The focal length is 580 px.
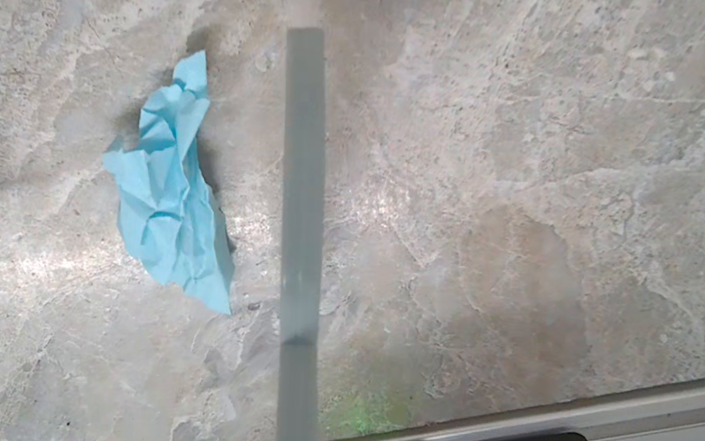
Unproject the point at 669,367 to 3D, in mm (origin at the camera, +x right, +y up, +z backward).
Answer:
(132, -60, -265)

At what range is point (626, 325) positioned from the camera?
0.26 meters

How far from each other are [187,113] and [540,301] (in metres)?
0.16

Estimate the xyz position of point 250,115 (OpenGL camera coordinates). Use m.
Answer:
(-0.038, 0.034, -0.205)

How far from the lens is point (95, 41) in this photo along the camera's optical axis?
18.8 centimetres

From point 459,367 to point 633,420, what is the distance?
0.08m

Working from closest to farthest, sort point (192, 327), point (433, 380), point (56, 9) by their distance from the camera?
point (56, 9) → point (192, 327) → point (433, 380)

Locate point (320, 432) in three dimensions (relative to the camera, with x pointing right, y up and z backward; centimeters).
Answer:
(-1.7, -9.1, -26.3)

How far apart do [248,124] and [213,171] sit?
2.1 centimetres

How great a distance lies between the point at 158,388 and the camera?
0.786 feet

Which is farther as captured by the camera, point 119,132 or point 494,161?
point 494,161

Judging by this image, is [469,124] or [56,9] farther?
[469,124]

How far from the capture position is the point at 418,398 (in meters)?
0.26

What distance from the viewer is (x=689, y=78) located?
22.5cm

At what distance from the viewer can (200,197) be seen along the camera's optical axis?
0.20m

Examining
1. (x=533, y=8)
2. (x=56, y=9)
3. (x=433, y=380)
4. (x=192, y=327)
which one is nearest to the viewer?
(x=56, y=9)

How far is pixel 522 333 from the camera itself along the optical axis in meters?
0.26

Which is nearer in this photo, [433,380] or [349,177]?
[349,177]

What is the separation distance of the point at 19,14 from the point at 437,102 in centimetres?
14.4

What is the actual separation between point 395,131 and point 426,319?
7.7cm

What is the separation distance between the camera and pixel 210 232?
205 millimetres

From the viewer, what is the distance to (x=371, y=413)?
26.1 cm

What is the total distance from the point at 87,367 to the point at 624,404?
0.753ft
